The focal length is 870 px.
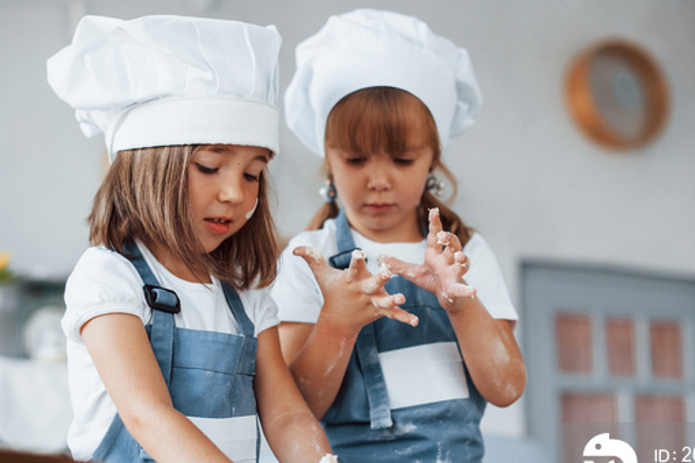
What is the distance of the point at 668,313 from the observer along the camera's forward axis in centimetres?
385

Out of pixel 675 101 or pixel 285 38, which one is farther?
pixel 675 101

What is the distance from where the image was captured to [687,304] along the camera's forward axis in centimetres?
393

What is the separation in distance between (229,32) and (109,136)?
186 mm

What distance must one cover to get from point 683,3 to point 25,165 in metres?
3.13

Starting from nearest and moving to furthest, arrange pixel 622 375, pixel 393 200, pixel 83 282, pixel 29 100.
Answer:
pixel 83 282, pixel 393 200, pixel 29 100, pixel 622 375

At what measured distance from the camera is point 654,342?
12.4ft

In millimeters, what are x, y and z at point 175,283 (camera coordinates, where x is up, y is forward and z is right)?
(-60, 999, -198)

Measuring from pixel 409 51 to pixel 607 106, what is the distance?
278 cm

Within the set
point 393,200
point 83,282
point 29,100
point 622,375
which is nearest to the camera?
point 83,282

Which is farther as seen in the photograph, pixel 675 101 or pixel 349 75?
pixel 675 101

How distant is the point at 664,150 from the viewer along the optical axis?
397 cm

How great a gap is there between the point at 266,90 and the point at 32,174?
201cm

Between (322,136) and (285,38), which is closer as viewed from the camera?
(322,136)

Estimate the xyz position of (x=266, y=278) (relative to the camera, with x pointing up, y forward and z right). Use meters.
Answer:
(-0.06, 1.10, -0.10)

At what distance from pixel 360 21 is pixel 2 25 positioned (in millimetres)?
1980

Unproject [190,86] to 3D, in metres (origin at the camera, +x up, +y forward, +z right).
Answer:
(0.16, 0.98, -0.18)

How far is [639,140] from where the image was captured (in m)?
3.86

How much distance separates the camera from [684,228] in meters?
3.93

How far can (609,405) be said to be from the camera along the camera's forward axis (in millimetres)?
3588

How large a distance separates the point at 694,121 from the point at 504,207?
122 cm

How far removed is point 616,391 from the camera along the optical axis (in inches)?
142

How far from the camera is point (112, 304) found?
0.88 metres
